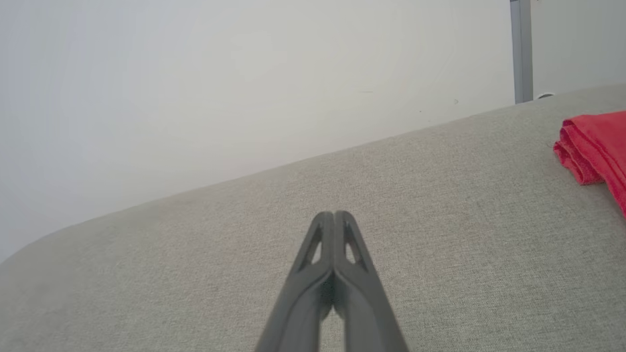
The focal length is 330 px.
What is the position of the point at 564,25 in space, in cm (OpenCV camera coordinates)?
(43.3, -26.0, 52.7)

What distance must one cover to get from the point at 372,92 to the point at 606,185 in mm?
407

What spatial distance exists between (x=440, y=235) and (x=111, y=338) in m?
0.289

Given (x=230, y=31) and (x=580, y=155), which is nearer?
(x=580, y=155)

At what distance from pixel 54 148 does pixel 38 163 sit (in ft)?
0.186

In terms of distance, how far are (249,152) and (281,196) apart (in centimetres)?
28.9

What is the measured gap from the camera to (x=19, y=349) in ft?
1.073

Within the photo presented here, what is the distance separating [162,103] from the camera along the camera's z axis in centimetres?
60.5

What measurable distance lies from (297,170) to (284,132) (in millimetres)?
216

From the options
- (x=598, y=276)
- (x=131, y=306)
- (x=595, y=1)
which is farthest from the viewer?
(x=595, y=1)

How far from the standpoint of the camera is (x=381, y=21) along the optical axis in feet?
1.741

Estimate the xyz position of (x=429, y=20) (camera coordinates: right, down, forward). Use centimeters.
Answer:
(19.2, -25.6, 52.3)

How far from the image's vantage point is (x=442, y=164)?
0.333 metres

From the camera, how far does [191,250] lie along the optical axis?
0.354 meters

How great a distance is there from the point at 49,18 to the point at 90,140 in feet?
0.709

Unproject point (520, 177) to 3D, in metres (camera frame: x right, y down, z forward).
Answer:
(0.180, 0.001, 0.277)

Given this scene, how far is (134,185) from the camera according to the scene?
67.8 centimetres

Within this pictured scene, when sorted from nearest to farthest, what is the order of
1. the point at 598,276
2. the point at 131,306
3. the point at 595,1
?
1. the point at 598,276
2. the point at 131,306
3. the point at 595,1

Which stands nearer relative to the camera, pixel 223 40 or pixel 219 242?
pixel 219 242

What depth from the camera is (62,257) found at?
47.5cm

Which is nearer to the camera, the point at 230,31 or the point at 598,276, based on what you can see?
the point at 598,276

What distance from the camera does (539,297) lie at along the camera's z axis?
0.628 ft

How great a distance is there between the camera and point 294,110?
2.016 feet
